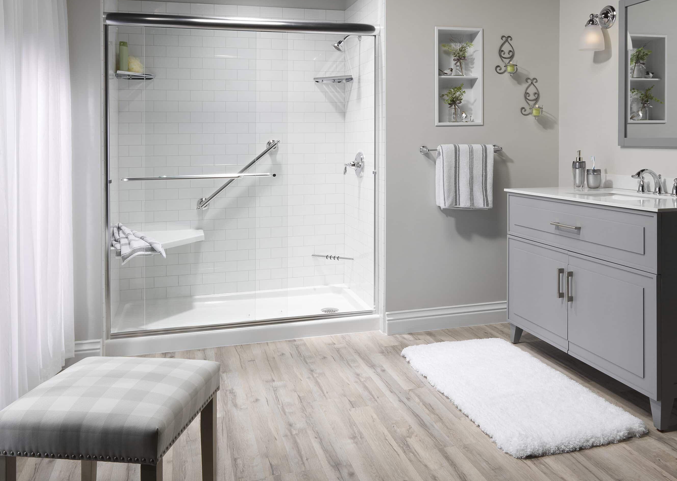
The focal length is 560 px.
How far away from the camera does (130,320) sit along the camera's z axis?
3.34m

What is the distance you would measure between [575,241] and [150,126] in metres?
2.39

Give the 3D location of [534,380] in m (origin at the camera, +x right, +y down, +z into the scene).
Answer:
(0.97, 0.69, 2.80)

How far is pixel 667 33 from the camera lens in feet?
9.51

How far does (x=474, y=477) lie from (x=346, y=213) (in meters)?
2.19

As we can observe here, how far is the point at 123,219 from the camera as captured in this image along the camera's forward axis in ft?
10.7

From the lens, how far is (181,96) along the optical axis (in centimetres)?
328

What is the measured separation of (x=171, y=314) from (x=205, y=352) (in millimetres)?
314

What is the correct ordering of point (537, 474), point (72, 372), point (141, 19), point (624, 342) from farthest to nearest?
point (141, 19)
point (624, 342)
point (537, 474)
point (72, 372)

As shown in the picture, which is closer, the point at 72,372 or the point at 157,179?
the point at 72,372

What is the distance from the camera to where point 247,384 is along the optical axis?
113 inches

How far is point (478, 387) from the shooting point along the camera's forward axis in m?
2.74

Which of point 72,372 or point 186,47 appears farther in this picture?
point 186,47

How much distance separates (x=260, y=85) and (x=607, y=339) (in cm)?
238

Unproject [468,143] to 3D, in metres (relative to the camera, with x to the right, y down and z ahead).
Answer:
(0.85, -0.63, 3.68)

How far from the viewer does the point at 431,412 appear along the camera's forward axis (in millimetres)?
2533

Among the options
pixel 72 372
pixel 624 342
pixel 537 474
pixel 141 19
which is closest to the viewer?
pixel 72 372

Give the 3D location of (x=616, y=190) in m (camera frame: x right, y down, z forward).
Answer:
(1.58, -0.28, 3.21)

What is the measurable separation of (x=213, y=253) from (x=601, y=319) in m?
2.16

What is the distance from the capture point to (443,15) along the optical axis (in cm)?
357

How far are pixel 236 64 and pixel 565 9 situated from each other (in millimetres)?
2182

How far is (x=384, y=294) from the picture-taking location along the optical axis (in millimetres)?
3663

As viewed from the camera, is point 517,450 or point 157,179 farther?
point 157,179
